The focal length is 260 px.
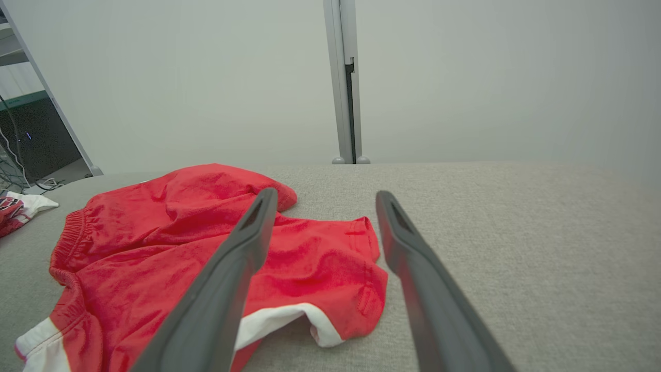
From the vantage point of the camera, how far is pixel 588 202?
270 millimetres

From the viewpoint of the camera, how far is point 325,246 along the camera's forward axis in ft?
0.659

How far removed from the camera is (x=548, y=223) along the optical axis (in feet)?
0.810

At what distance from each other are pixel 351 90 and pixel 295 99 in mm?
151

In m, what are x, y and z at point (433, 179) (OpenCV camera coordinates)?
(0.144, -0.007, 0.349)

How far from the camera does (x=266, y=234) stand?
8.7cm

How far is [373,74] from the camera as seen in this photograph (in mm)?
594

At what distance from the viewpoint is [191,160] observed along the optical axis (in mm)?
835

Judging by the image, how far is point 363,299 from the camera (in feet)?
0.584

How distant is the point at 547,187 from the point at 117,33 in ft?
3.324

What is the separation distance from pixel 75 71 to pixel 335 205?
39.03 inches

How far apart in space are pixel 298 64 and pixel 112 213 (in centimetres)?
50.3

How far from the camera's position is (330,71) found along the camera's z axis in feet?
2.010

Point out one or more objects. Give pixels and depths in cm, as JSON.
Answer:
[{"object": "shorts", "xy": [180, 248], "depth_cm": 23.3}]

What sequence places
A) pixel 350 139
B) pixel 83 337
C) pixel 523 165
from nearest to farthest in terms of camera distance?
pixel 83 337
pixel 523 165
pixel 350 139

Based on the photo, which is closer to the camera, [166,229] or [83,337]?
[83,337]

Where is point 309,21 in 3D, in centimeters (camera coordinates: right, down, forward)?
(-4.7, -37.0, 56.6)

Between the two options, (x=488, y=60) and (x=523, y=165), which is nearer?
(x=523, y=165)
